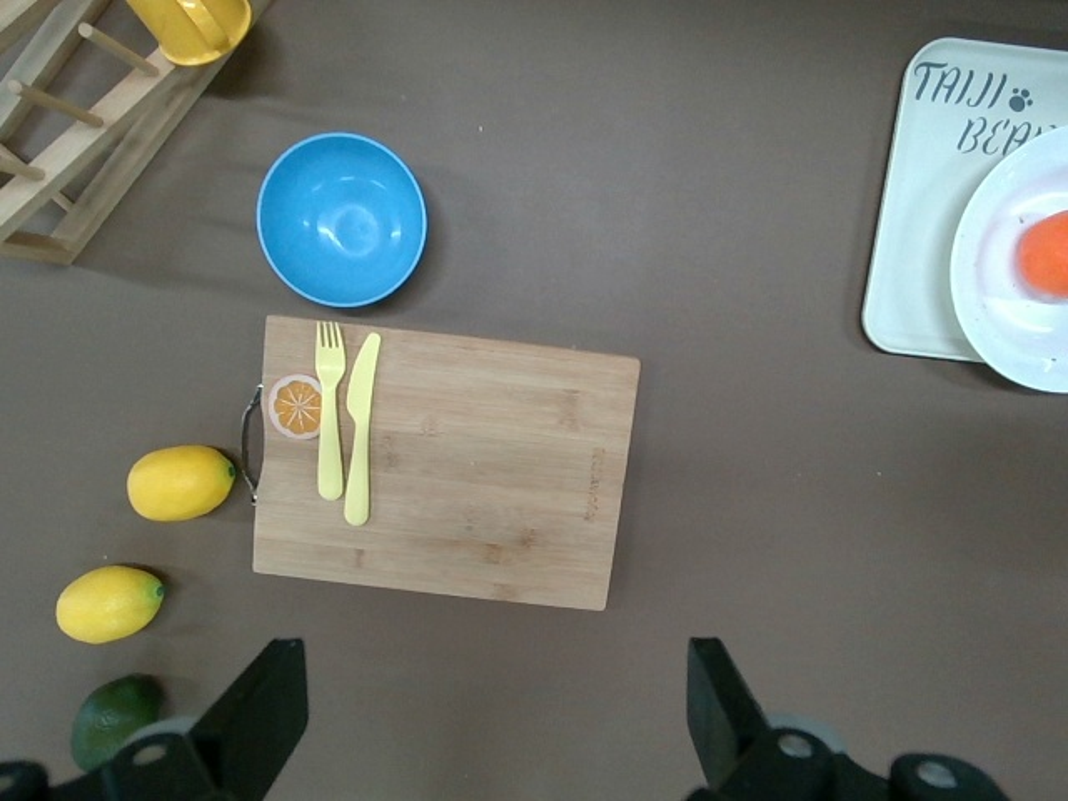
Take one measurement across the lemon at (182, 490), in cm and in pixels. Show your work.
Physical span ≈ 6.4 cm
Opposite edges: (175, 446), (187, 520)
Apparent span = sqrt((187 - 175)^2 + (520 - 446)^2) = 75 px
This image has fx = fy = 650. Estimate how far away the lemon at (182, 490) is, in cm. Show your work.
Distance from the camera = focal length * physical span / apparent span = 650 * 6.4 / 75 = 55.5 cm
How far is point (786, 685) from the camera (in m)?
0.628
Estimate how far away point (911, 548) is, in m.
0.611
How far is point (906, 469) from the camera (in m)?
0.601
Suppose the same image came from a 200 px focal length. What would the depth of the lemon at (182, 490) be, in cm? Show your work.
Distance from the camera = focal length * physical span / apparent span = 200 * 6.4 / 75 = 17.1 cm
